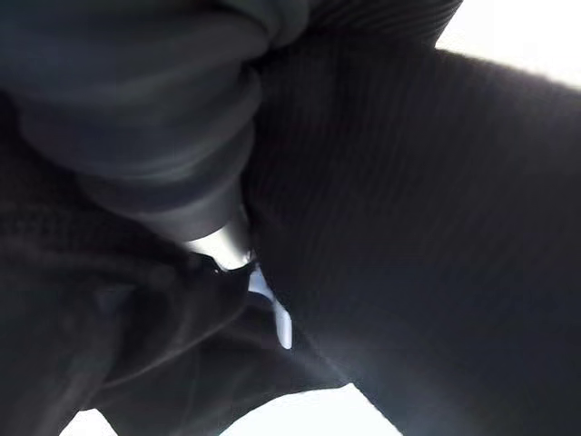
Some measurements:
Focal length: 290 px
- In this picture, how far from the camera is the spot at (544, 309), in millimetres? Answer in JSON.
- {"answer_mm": 50}
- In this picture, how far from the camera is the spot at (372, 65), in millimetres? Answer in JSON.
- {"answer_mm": 69}
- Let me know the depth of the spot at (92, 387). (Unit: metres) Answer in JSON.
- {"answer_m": 0.081}
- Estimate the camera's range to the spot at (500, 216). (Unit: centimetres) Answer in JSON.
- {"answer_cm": 5.3}
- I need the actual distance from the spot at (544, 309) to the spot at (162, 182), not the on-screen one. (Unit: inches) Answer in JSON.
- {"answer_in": 3.0}
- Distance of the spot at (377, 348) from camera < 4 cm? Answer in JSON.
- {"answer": false}
